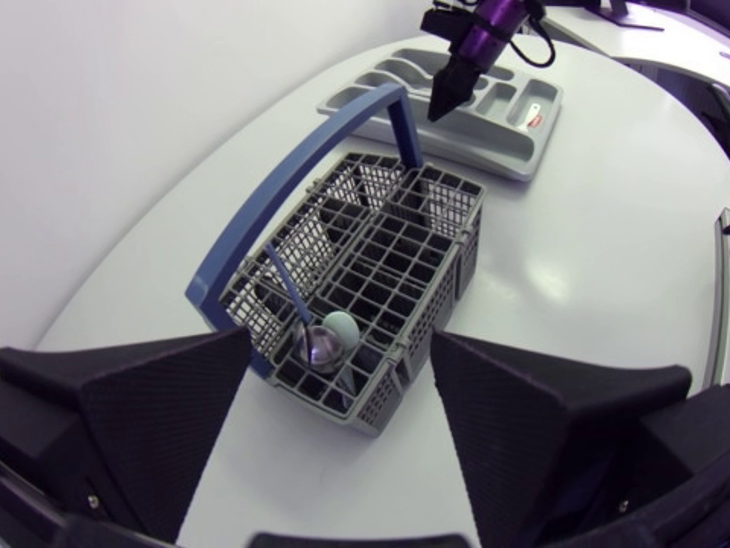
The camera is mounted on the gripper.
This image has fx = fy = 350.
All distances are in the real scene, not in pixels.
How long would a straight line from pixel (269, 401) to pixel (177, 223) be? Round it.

0.37m

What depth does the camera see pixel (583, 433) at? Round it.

0.04m

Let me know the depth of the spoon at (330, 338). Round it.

0.20m

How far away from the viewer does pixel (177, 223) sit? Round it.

0.52m

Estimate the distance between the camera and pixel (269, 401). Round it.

0.33m

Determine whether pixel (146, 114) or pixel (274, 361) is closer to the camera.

pixel (274, 361)

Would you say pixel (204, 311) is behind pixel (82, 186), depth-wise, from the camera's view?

no

